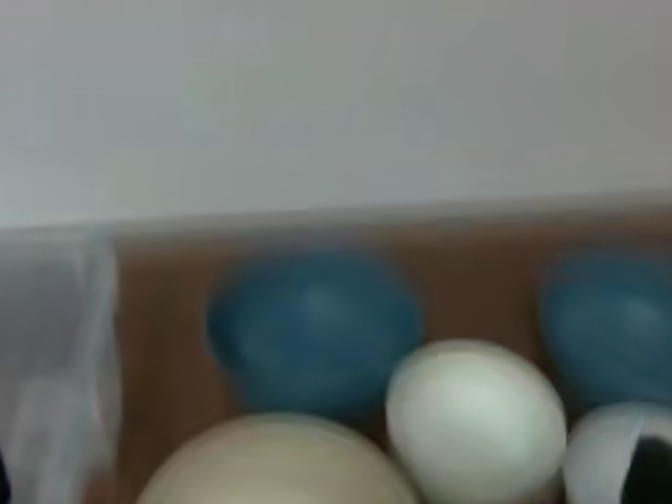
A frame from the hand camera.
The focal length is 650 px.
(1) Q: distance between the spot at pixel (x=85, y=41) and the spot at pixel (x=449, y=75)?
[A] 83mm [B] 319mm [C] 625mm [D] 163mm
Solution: [B] 319mm
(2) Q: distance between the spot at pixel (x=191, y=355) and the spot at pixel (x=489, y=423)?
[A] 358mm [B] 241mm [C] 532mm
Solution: [B] 241mm
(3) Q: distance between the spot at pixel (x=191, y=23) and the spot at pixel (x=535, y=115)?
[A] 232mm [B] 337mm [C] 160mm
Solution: [B] 337mm
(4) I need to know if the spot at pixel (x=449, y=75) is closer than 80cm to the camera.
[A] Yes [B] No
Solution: [A] Yes
